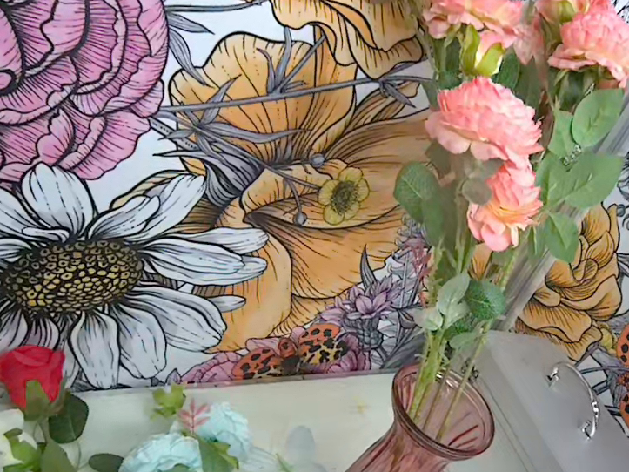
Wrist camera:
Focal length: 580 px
| point (257, 325) distance to camera | 72.0 centimetres |
| greater camera distance (point (108, 72), point (158, 356)) | point (158, 356) |
| point (66, 262) or point (283, 374) farther away | point (283, 374) |
| point (108, 72)–point (243, 273) distance | 22.8 centimetres |
| measured depth of point (576, 124) | 45.7 centimetres |
| viewer distance to point (243, 273) | 66.5 centimetres |
| straight-line distance point (257, 325) to point (283, 374) | 10.4 centimetres |
